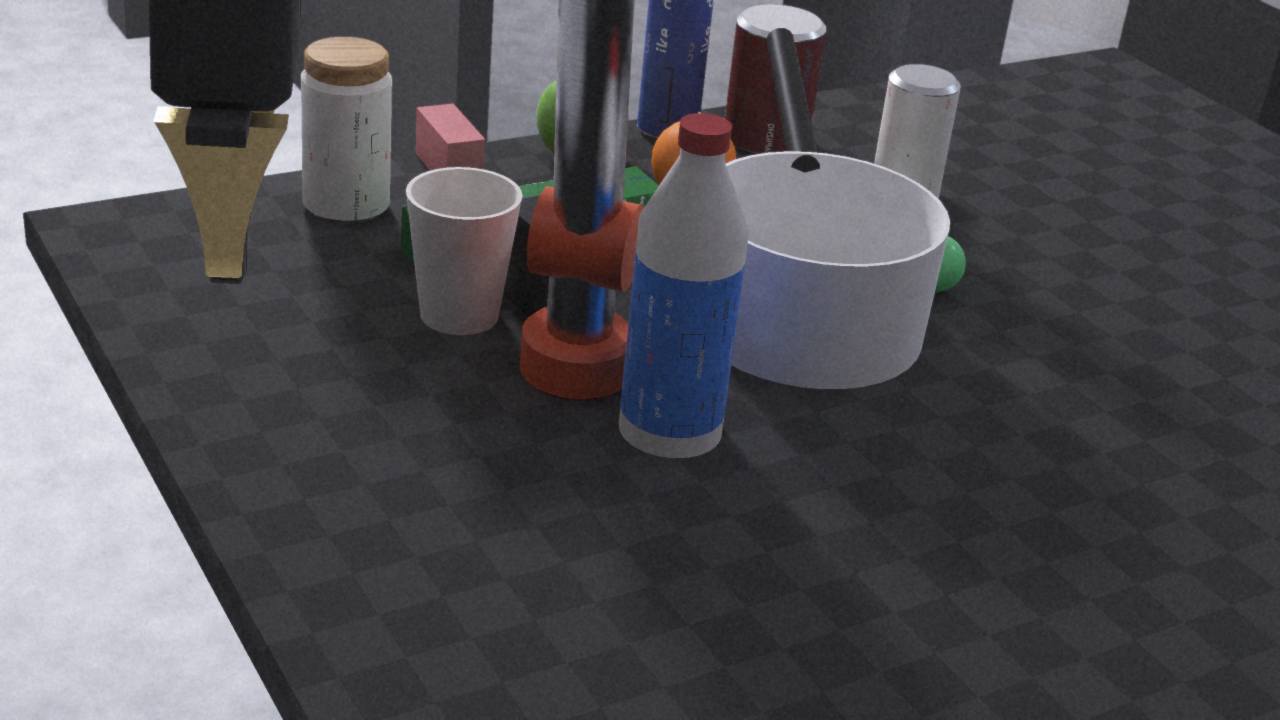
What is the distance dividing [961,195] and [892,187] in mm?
214

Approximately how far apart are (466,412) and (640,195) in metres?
0.278

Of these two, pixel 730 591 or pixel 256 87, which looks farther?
pixel 730 591

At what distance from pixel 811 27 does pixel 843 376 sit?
389 millimetres

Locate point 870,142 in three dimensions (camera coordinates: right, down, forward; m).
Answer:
(0.199, -0.188, 1.523)

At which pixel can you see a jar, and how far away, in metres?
(346, 129), 1.266 metres

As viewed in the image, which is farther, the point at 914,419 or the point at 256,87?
the point at 914,419

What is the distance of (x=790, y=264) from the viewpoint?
112.7 centimetres

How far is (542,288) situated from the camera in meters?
1.193

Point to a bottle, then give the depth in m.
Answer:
(685, 299), 1.031 m

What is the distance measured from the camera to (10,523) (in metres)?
2.209

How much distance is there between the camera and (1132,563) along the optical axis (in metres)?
1.039

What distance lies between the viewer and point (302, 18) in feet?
10.865

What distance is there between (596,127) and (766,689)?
34.2cm

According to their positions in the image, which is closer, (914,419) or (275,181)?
(914,419)

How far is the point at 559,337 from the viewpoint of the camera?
3.702ft

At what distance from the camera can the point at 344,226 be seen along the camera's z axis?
4.294ft

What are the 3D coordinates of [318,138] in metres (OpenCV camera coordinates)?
(-0.233, -0.160, 1.274)

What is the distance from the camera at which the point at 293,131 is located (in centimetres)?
325.1
